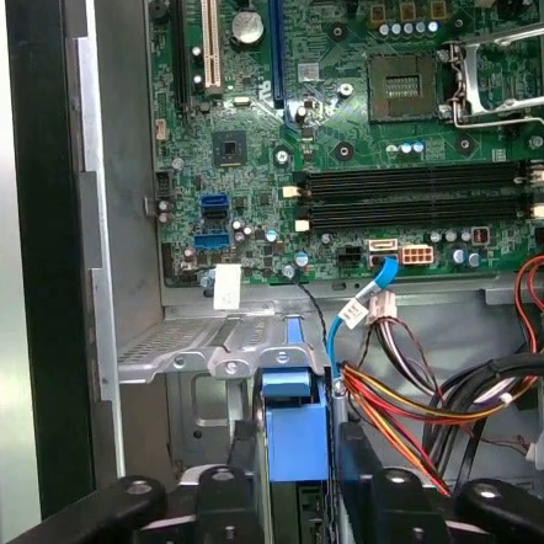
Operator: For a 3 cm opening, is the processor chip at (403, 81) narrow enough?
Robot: No
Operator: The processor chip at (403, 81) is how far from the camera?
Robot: Roughly 30.1 cm.
